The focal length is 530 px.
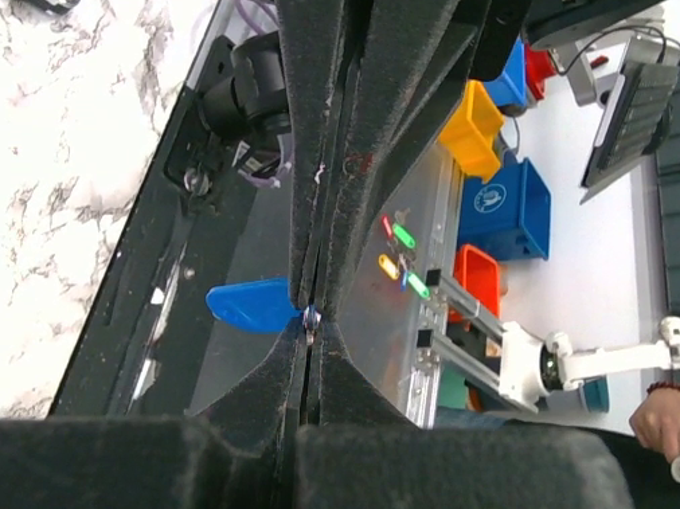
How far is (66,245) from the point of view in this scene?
451 mm

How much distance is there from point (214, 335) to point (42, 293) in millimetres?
176

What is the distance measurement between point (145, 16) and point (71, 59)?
106 millimetres

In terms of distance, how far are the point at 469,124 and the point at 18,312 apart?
790mm

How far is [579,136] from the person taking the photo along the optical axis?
2.647 metres

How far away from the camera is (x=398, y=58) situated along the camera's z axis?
0.099 m

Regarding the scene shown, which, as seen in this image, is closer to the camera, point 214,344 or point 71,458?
point 71,458

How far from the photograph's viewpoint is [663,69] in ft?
2.216

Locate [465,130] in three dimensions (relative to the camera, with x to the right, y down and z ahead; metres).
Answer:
(0.233, -0.229, 0.979)

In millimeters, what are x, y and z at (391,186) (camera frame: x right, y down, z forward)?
(14, -18, 142)

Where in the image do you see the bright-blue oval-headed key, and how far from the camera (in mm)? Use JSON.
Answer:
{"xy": [250, 306], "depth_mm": 152}

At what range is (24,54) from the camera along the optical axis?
447mm

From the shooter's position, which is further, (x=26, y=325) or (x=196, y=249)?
(x=196, y=249)

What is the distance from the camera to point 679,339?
89.9 cm

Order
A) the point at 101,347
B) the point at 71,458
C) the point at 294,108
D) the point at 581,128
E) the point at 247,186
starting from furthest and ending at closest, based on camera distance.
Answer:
the point at 581,128 → the point at 247,186 → the point at 101,347 → the point at 294,108 → the point at 71,458

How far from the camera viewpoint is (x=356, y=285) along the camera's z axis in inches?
29.69

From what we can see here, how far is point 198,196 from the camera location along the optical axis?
0.561 metres

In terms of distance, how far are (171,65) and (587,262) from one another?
2.201 metres
